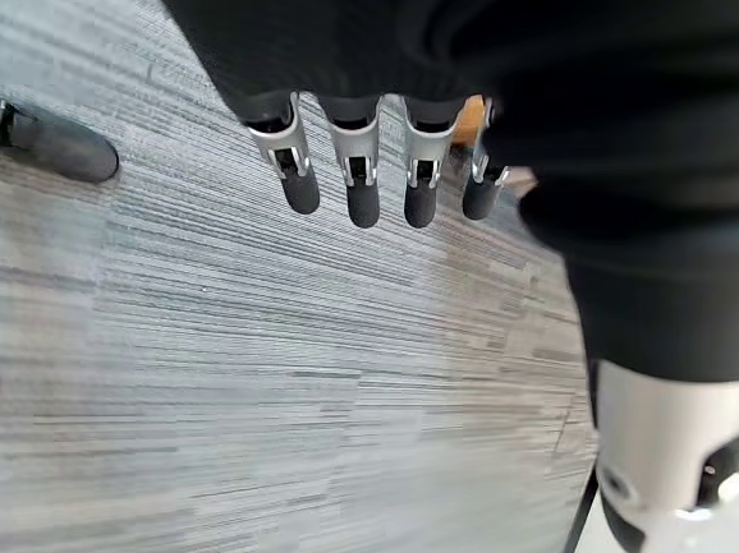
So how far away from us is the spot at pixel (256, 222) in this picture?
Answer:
0.578 m.
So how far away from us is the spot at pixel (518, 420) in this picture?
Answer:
0.985 m.
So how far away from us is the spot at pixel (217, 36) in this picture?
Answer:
0.072 m.
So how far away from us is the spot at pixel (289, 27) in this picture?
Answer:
0.067 m.
